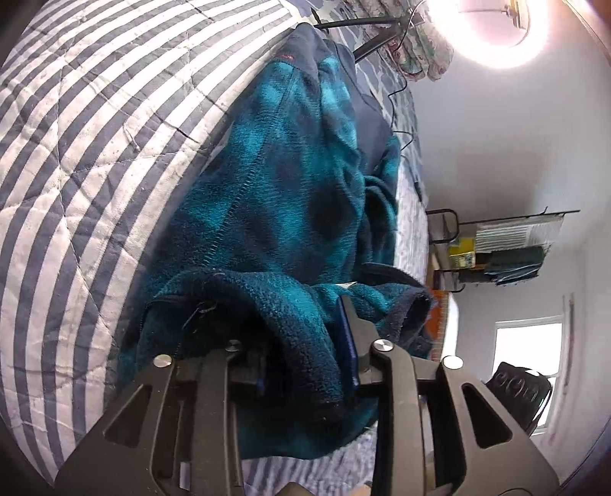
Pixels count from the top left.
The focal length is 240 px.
Where along the depth axis is the metal rack located at 504,244, counting from the camera? Use a full sentence.

From the lens, the metal rack located at 504,244 is about 71.4 inches away.

So how far away from us is the surface at 346,344 in this picture? Tell me briefly.

The camera depth at the surface at 346,344 is 3.2 inches.

Which is nearest the camera out of the surface at 401,311 and the surface at 431,142? Use a full sentence.

For the surface at 401,311 versus the surface at 431,142, closer to the camera is the surface at 401,311.

What's the z-distance of the surface at 245,127 from the camera? Use a full sentence.

In this image, the depth of the surface at 245,127 is roughly 5.3 inches.

Give me the range from the camera to the surface at 446,113. Use a full sentence.

The camera is separated from the surface at 446,113 by 47.8 inches.

Now determine: the surface at 134,193 or the surface at 339,142, which is farther from the camera? Use a full sentence.

Given the surface at 134,193 and the surface at 339,142, the farther one from the lens is the surface at 339,142.

